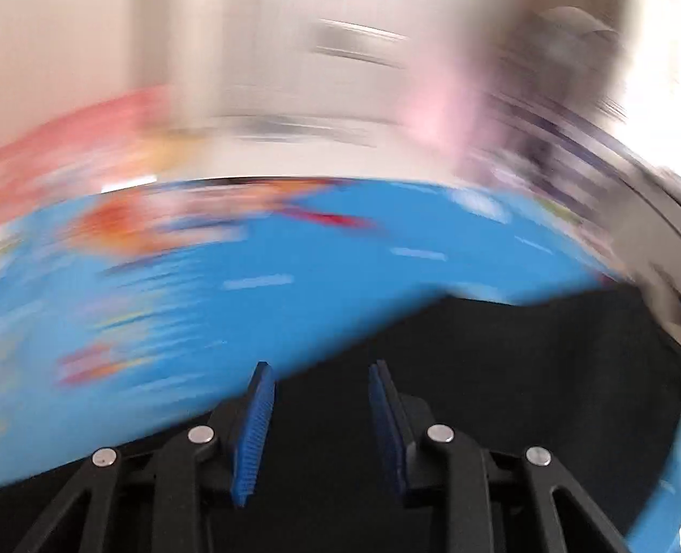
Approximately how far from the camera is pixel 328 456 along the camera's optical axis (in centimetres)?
17.0

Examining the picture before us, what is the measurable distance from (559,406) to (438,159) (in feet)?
1.882

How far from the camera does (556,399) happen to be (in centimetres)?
20.8

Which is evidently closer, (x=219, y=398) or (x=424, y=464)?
(x=424, y=464)

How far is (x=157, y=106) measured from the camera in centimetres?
55.9

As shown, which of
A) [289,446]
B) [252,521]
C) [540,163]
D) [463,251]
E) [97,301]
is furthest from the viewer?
[540,163]

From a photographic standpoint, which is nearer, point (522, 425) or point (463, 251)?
point (522, 425)

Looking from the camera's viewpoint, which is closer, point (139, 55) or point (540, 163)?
point (139, 55)

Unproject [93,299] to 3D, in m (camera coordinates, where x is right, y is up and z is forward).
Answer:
(-0.207, -0.017, 0.223)

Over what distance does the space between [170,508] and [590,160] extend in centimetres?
80.9

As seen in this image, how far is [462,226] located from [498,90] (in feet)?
1.871

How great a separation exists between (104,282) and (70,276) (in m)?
0.044

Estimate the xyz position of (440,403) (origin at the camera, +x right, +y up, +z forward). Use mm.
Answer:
(67, -84, 204)

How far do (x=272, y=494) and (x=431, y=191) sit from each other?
16.58 inches

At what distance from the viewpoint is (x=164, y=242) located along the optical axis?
0.285 metres

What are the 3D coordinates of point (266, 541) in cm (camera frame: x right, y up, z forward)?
(-3.7, -13.8, 12.8)

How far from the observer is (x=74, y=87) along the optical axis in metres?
0.449

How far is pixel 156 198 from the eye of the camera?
13.14 inches

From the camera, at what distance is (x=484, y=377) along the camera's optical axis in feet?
0.721

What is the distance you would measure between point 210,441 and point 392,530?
0.133 m

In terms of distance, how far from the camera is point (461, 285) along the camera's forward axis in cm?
31.6

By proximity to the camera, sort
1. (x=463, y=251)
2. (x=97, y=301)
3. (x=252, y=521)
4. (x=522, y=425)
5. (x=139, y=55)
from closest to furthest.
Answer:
(x=252, y=521)
(x=522, y=425)
(x=97, y=301)
(x=463, y=251)
(x=139, y=55)

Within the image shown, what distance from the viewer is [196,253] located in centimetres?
28.2
